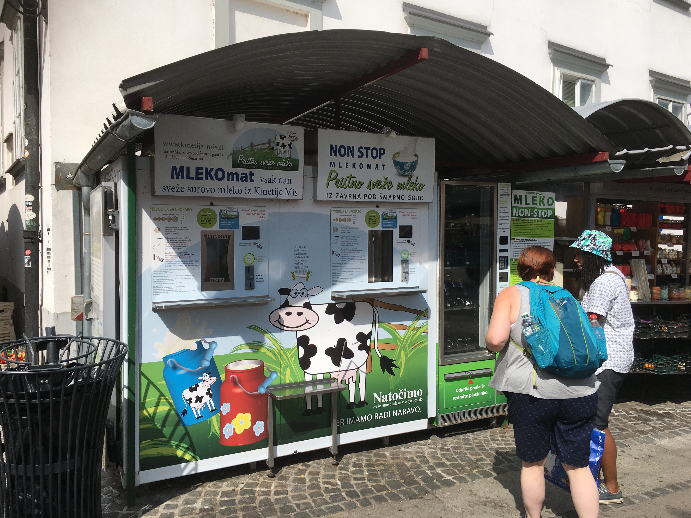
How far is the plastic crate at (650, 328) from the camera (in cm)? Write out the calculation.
Edges: (635, 327), (662, 327)
True span ≈ 32.1 cm
Apparent span = 662 − 635 = 27 px
Focal length ≈ 520 px
Depth = focal length × true span / apparent span = 520 × 32.1 / 27 = 618.2 cm
